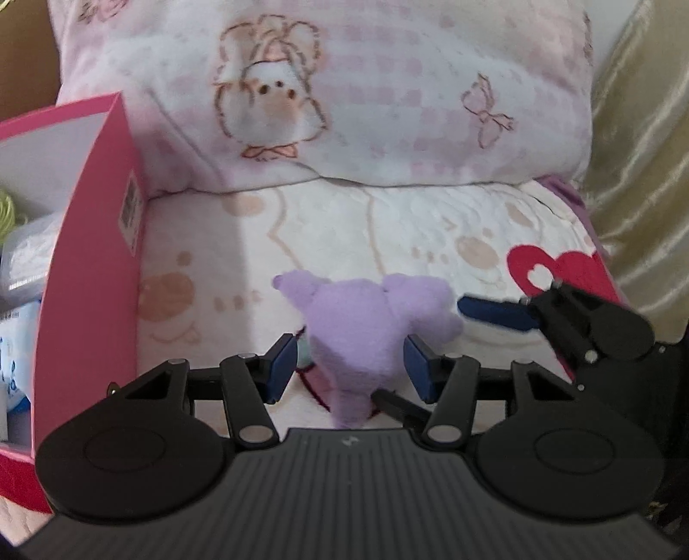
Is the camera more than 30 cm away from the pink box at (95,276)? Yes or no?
no

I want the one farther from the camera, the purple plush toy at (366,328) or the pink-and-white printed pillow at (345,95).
the pink-and-white printed pillow

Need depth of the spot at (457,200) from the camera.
31.2 cm

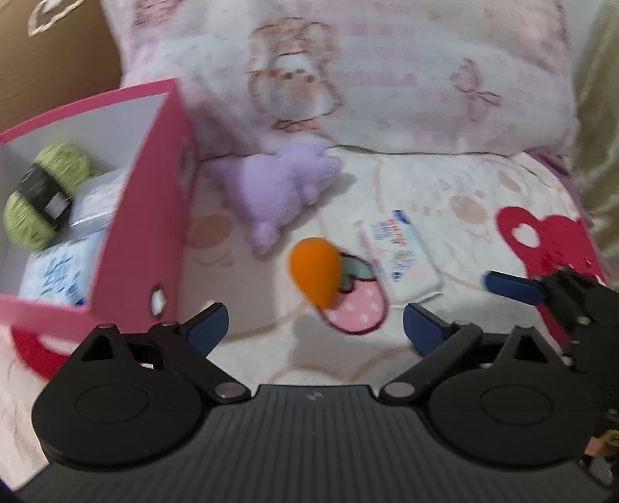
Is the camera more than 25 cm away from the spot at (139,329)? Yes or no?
no

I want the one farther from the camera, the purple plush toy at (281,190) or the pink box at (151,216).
the purple plush toy

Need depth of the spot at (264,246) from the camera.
22.9 cm

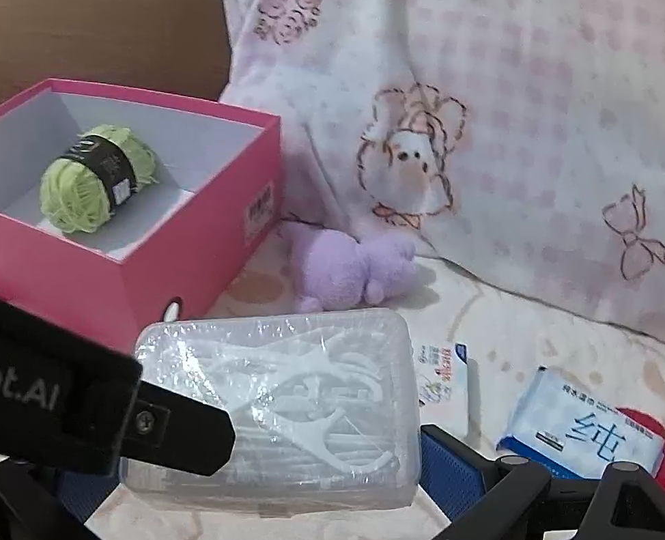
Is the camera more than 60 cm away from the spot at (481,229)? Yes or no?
no

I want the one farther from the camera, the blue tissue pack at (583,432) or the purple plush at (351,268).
the purple plush

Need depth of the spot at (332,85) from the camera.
44.3 cm

